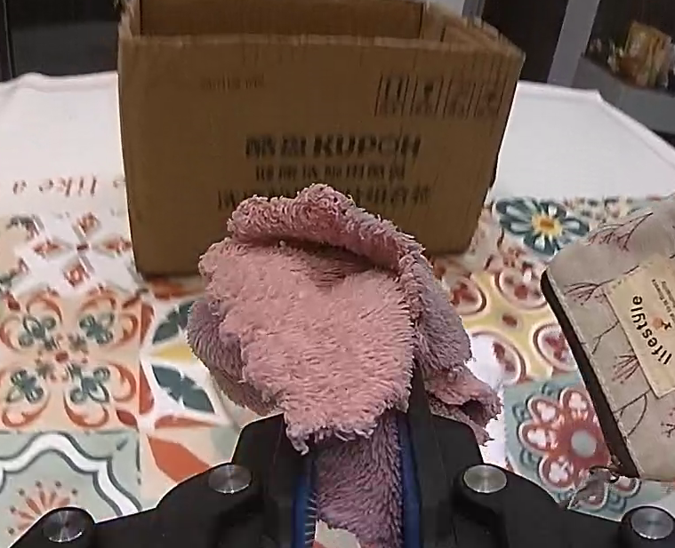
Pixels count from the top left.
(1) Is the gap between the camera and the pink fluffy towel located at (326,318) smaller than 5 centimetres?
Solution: No
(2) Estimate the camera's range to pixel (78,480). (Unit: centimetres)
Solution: 22.4 centimetres
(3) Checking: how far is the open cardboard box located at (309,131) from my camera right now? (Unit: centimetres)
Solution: 29.2 centimetres
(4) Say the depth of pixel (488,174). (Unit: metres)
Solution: 0.347 metres
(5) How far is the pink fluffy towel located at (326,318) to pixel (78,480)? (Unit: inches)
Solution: 7.4 inches
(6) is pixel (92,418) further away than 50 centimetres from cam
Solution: No
